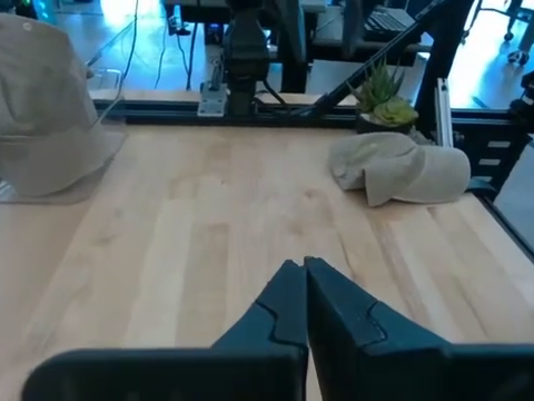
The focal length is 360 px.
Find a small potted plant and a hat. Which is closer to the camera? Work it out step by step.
Small potted plant: pixel (388, 115), depth ~ 61.7 cm
Hat: pixel (408, 172), depth ~ 51.3 cm
Comparison: 51.3 < 61.7
Answer: hat
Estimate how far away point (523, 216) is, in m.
2.02
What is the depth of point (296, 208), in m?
0.50
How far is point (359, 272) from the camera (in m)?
0.41
